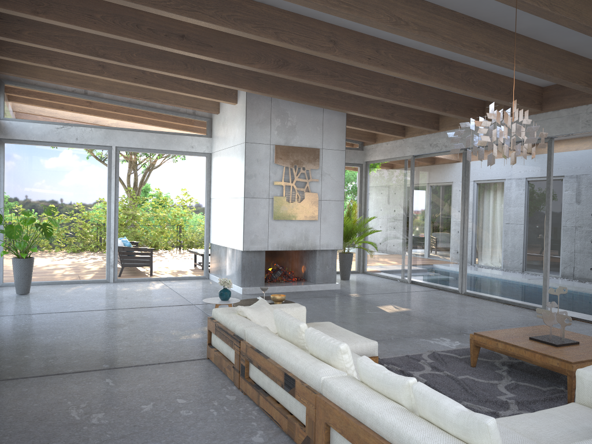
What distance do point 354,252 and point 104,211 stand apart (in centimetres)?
584

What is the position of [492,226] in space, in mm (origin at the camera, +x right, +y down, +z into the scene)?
(3472, 87, 9044)

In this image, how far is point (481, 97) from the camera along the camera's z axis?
7521 millimetres

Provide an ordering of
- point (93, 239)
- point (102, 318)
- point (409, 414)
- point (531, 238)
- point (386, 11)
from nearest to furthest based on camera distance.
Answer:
1. point (409, 414)
2. point (386, 11)
3. point (102, 318)
4. point (531, 238)
5. point (93, 239)

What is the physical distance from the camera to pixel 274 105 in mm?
9226

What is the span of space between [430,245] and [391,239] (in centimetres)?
125

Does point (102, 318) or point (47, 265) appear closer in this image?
point (102, 318)

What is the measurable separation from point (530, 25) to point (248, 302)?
14.8 feet

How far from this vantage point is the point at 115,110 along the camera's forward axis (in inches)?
397

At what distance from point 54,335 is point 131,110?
5597 mm

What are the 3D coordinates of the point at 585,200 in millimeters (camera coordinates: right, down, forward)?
(6704, -502, 11878)

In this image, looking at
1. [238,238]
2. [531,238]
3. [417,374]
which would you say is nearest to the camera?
[417,374]

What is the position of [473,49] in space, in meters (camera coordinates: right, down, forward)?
(2.01, -1.95, 5.79)

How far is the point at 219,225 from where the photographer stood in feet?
33.8

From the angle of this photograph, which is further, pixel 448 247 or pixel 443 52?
pixel 448 247

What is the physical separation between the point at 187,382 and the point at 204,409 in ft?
2.07

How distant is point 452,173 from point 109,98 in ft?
22.5

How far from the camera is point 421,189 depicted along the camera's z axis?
426 inches

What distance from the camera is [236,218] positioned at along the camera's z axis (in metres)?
9.38

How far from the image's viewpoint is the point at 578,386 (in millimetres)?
3396

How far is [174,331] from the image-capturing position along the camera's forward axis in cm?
624

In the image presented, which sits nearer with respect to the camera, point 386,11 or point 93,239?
point 386,11

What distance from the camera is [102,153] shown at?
32.9 feet
